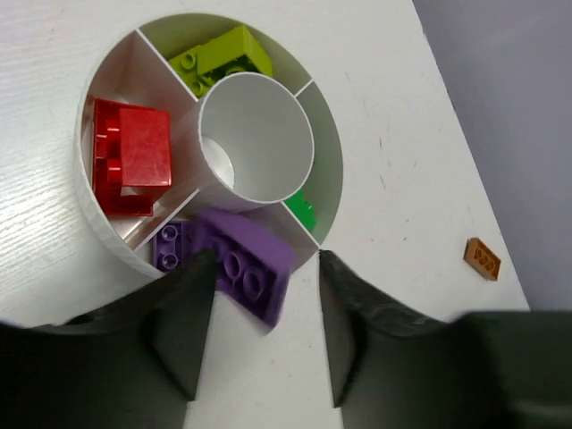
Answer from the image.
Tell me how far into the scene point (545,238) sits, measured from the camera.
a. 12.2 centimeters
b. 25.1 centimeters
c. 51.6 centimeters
c
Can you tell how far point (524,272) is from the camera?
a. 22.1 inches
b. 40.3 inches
a
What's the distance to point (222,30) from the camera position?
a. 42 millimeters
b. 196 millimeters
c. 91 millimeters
b
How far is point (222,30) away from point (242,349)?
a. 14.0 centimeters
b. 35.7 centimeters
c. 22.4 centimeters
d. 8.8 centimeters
c
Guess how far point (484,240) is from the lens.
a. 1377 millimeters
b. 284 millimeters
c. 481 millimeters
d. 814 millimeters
c
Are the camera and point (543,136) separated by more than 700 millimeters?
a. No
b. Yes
a
